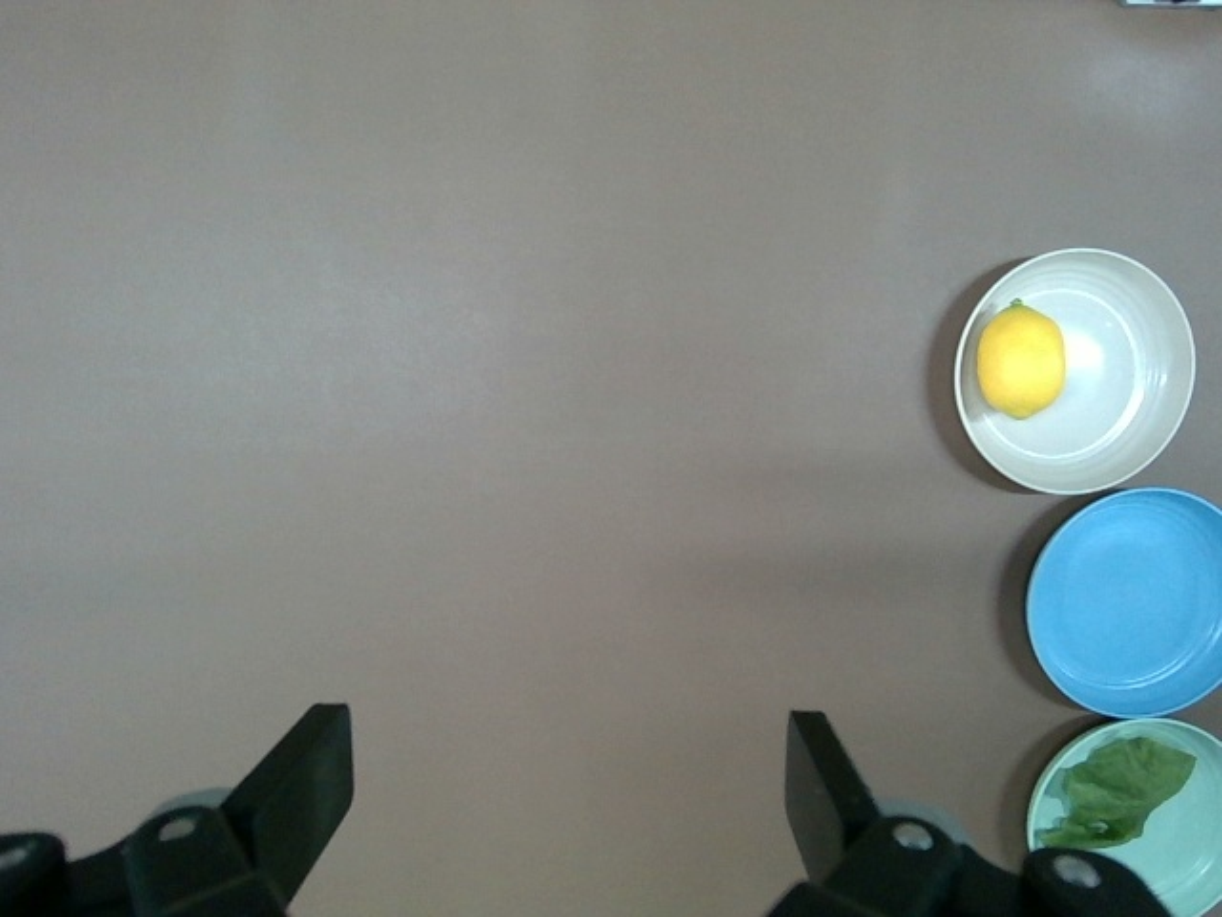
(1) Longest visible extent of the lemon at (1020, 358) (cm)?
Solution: approximately 9.1 cm
